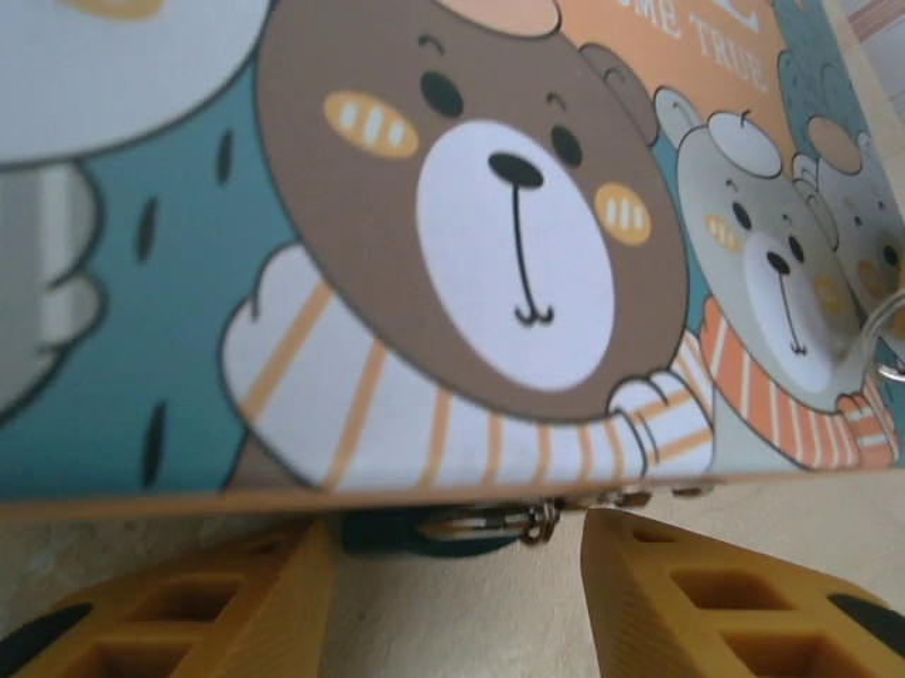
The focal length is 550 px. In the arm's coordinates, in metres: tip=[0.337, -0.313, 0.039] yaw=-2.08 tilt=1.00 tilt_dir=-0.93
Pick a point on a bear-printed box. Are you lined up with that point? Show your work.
Bear-printed box: at (341, 253)
Where the gripper would land if lowered vertically: (451, 536)
Gap right in the picture ≈ -0.043 m
Gap up in the picture ≈ 0.015 m
Picture right, in the arm's axes = (cos(yaw), sin(yaw)) = (cos(-2.08), sin(-2.08)) = (-0.487, -0.873)
Picture up, in the arm's axes = (-sin(yaw), cos(yaw)) = (0.873, -0.487)
Move = gap right × picture right + gap up × picture up = -0.043 × (-0.487, -0.873) + 0.015 × (0.873, -0.487) = (0.034, 0.030) m
New position = tip + move = (0.337, -0.313) + (0.034, 0.030) = (0.371, -0.283) m
Distance to move = √(0.034² + 0.030²) = 0.045 m
Lined up (within 0.02 m)? 0.045 ≥ 0.02, so no
